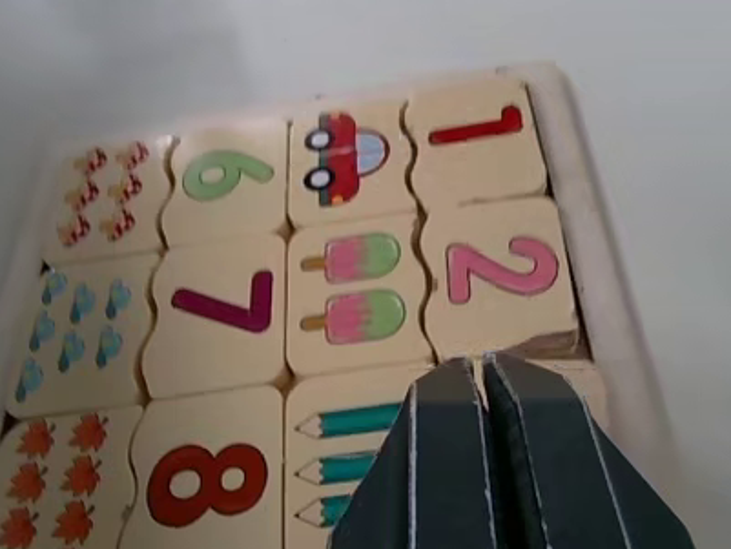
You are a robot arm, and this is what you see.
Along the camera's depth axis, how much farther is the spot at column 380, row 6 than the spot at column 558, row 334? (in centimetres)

The spot at column 380, row 6 is farther by 7.7 centimetres.

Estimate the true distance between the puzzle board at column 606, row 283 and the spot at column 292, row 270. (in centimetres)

About 6.3 centimetres apart.

